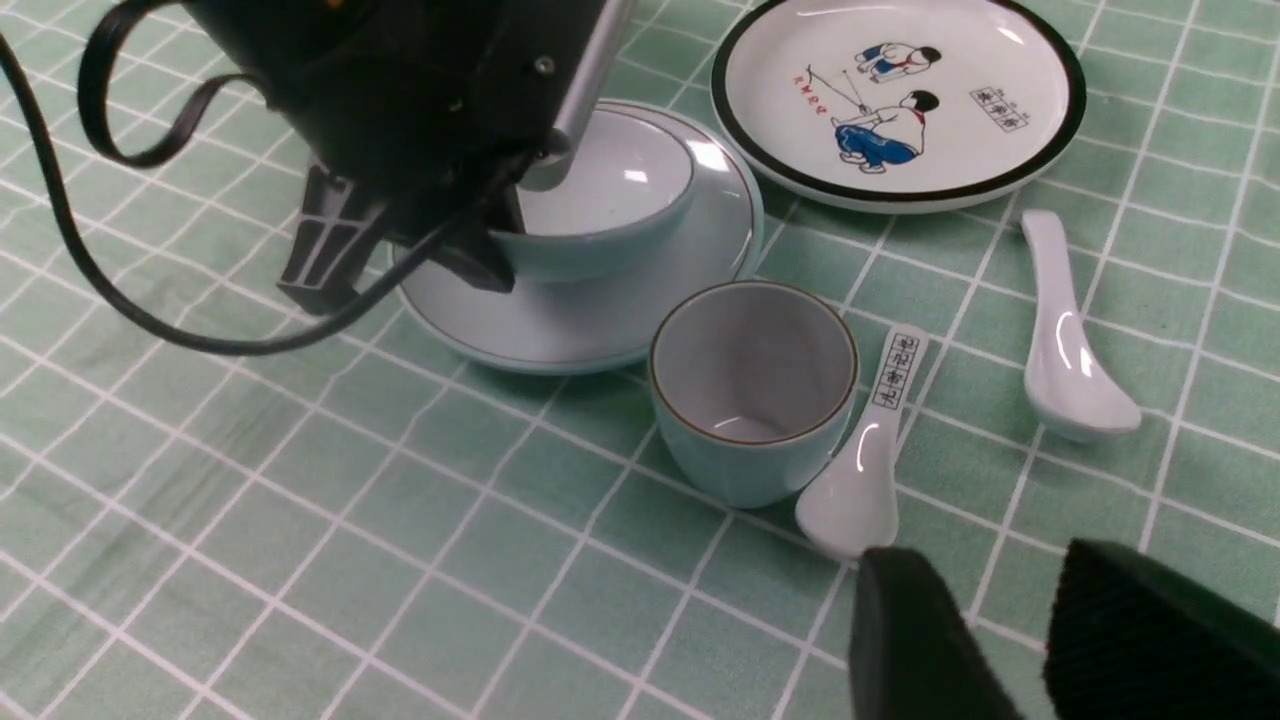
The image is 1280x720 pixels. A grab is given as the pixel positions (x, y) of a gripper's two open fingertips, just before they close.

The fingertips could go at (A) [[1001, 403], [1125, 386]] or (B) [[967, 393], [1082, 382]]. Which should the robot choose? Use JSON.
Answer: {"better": "A", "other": "finger_hits_object"}

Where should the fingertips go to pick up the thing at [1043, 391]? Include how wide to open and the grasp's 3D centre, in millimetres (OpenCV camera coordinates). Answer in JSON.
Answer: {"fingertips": [[1001, 330], [1097, 326]], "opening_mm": 41, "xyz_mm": [173, -21, 403]}

